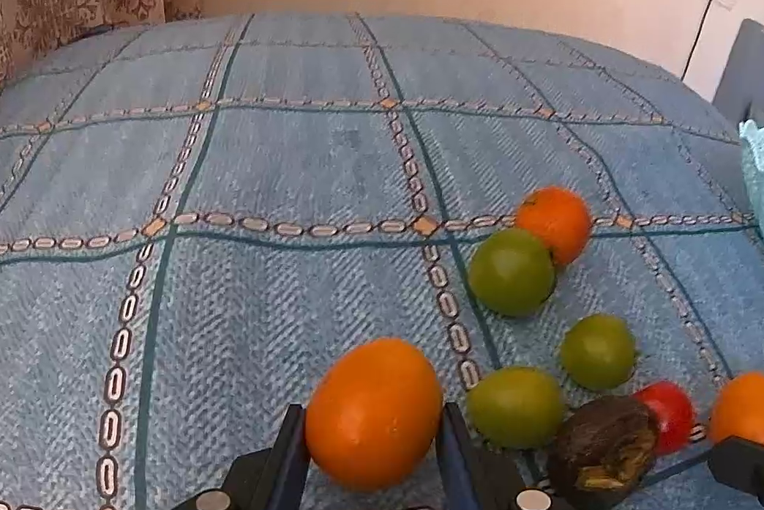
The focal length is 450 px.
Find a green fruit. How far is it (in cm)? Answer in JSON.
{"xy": [514, 275], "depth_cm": 16.3}
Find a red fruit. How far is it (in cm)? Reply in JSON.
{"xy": [672, 407], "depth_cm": 13.2}
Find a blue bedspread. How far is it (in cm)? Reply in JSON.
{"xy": [180, 215], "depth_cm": 19.5}
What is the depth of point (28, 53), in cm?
39.2
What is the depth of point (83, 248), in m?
0.18
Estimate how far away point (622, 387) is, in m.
0.16
